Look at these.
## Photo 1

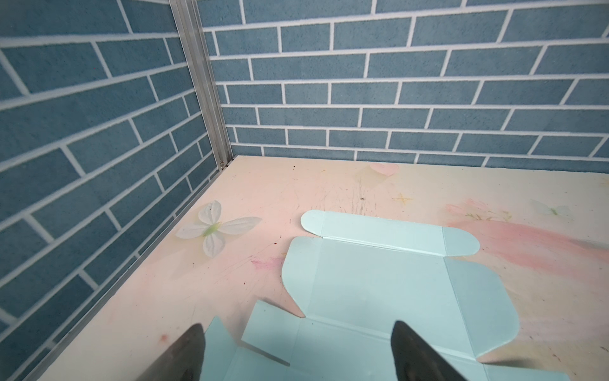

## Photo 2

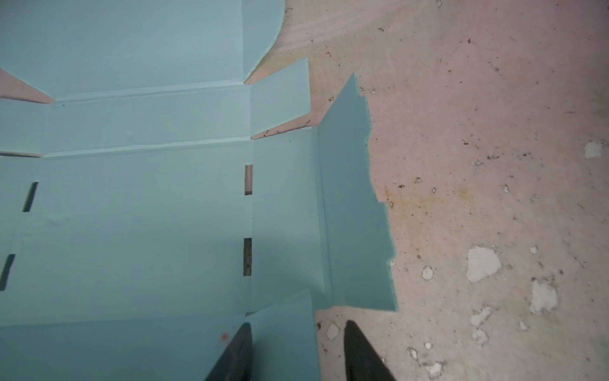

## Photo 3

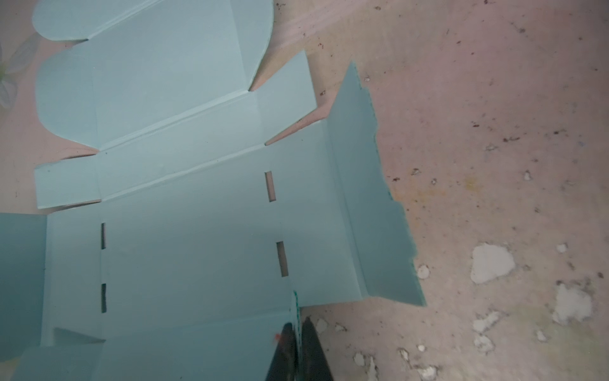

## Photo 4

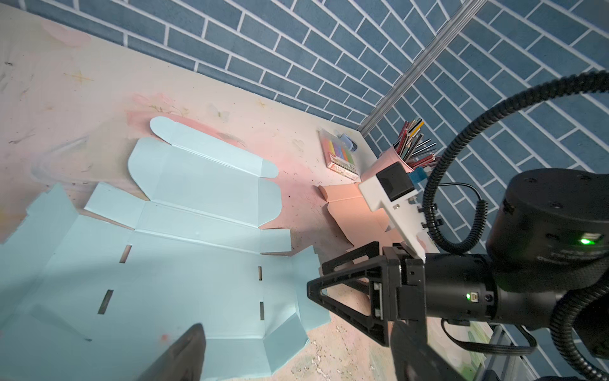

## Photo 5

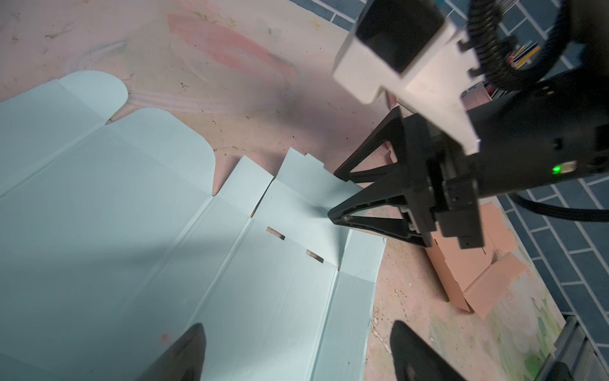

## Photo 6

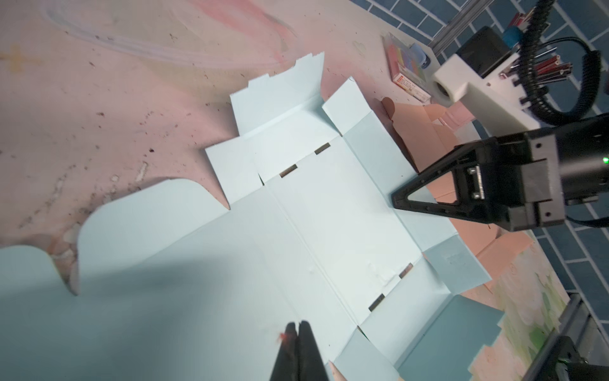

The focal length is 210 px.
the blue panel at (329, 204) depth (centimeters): 21.2
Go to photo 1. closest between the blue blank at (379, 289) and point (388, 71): blue blank at (379, 289)
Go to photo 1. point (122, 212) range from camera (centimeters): 31.0
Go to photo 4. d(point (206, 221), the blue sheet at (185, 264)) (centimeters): 6.1
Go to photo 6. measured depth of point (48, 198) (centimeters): 13.0
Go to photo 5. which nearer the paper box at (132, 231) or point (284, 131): paper box at (132, 231)
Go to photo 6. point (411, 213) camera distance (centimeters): 22.7
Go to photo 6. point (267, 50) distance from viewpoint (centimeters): 28.2
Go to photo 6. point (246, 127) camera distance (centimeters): 20.0
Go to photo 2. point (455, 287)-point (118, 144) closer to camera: point (455, 287)
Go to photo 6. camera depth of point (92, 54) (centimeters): 17.5
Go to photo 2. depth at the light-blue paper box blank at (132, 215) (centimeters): 14.2
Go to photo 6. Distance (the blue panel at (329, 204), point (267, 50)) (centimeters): 21.6
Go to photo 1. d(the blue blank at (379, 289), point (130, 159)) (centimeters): 37.4
